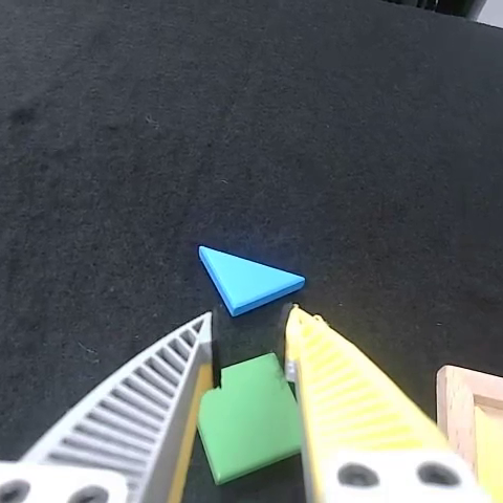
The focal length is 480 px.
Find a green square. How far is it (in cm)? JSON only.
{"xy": [250, 420], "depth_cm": 14.3}
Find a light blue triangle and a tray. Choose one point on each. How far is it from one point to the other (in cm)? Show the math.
Light blue triangle: pixel (250, 280), depth: about 17.2 cm
Tray: pixel (459, 393), depth: about 15.3 cm
Offset across the image: about 7.5 cm
Depth offset = 17.2 - 15.3 = 1.9 cm
Distance = sqrt(offset across the image^2 + depth offset^2) = sqrt(7.5^2 + 1.9^2) = 7.7 cm
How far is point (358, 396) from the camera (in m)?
0.101
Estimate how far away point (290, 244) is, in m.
0.192
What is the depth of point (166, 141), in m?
0.219
